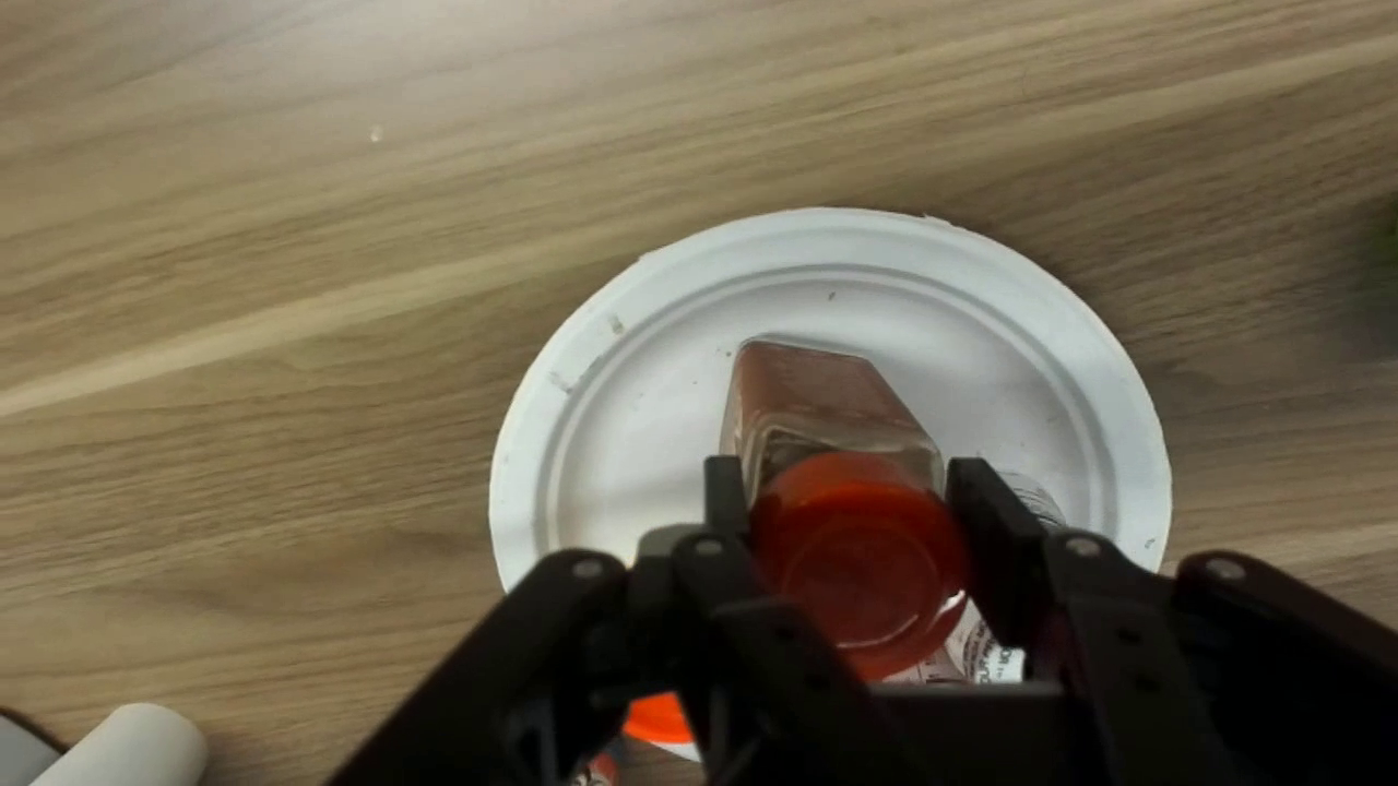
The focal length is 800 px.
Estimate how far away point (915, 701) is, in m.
0.094
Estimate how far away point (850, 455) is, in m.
0.157
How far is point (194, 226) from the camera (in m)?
0.252
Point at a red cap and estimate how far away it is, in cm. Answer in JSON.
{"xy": [856, 536], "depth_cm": 14.7}
